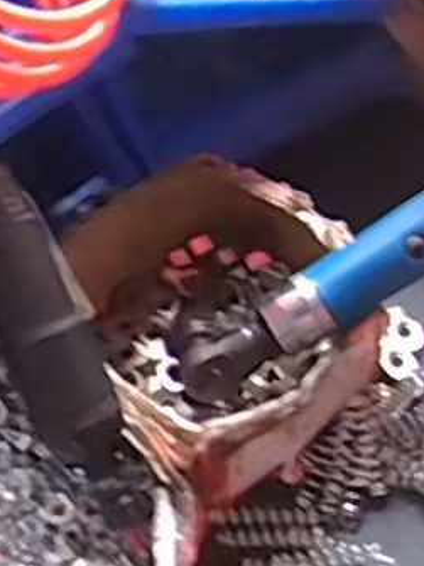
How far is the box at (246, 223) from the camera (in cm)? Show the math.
Endpoints: (149, 177), (291, 463)
True span: about 17.5 cm
Span in pixels = sqrt((291 - 149)^2 + (463 - 177)^2) = 319 px
Focal length: about 1010 px
Distance = focal length * true span / span in pixels = 1010 * 17.5 / 319 = 55.4 cm
